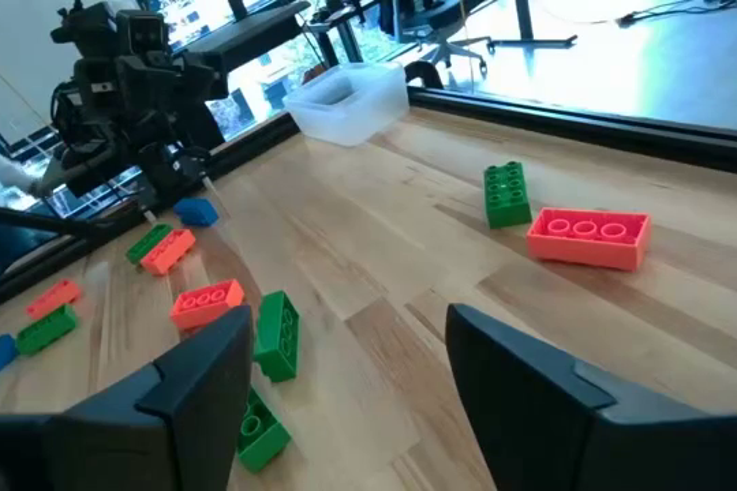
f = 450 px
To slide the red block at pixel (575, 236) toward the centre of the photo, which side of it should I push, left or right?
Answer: right
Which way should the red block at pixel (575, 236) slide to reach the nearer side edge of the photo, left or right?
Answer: right
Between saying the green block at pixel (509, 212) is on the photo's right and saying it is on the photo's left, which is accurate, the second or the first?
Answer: the first
